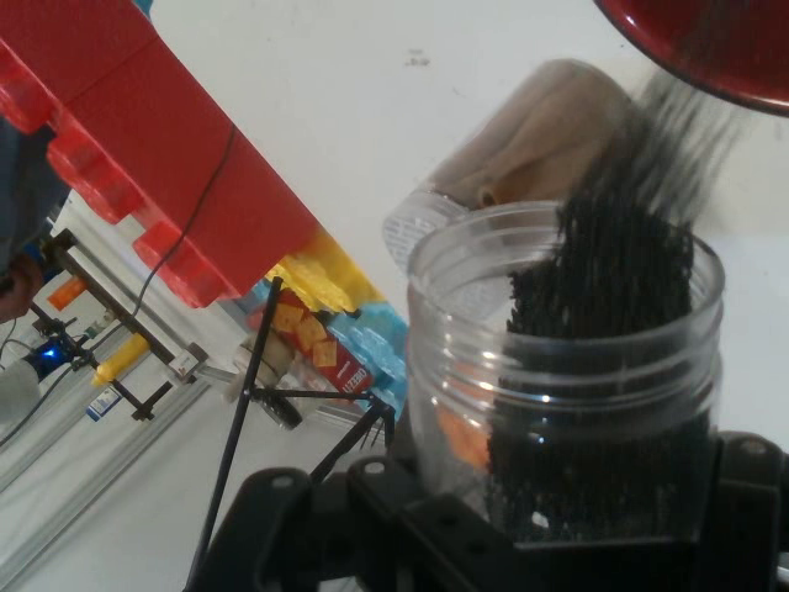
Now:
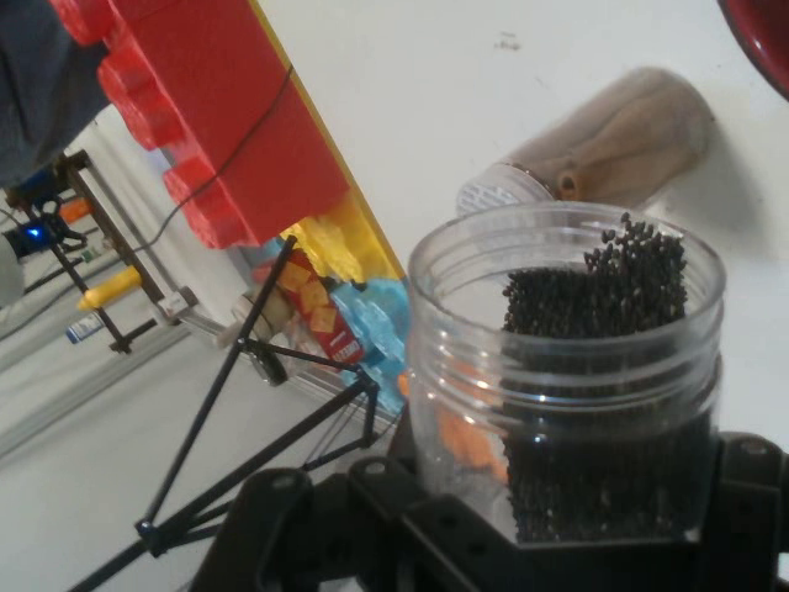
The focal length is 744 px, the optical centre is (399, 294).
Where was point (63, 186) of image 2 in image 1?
[54, 270]
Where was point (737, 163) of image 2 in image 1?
[665, 139]
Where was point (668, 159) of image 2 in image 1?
[591, 151]
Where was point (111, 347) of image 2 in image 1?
[133, 416]
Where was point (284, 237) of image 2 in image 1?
[270, 279]
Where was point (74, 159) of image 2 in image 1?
[60, 239]
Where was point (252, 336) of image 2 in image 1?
[257, 384]
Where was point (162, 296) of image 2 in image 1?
[172, 357]
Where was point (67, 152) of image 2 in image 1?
[52, 233]
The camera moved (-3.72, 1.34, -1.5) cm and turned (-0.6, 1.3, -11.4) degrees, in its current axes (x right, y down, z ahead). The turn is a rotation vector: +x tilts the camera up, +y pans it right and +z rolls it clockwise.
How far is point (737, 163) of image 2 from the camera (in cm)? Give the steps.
In image 1: (665, 139)
Lens distortion: small
Without the rotation = (665, 139) rotated by (0.6, -1.3, 11.4) degrees = (673, 186)
Parallax in x = 673 - 737 = -64 px
Pixels from centre = 673 - 399 = 274 px
Depth = (focal length * move right - pixels from centre * move ahead) / parallax = (744 * (-3.72) - 274 * (-1.5)) / (-64) = (-2767.68 - (-411)) / (-64) = -2356.68 / (-64) = 36.8 cm
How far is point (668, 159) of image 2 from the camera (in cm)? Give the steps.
In image 1: (591, 151)
Lens distortion: small
Without the rotation = (591, 151) rotated by (0.6, -1.3, 11.4) degrees = (599, 183)
Parallax in x = 599 - 668 = -69 px
Pixels from centre = 599 - 399 = 200 px
Depth = (focal length * move right - pixels from centre * move ahead) / parallax = (744 * (-3.72) - 200 * (-1.5)) / (-69) = (-2767.68 - (-300)) / (-69) = -2467.68 / (-69) = 35.8 cm
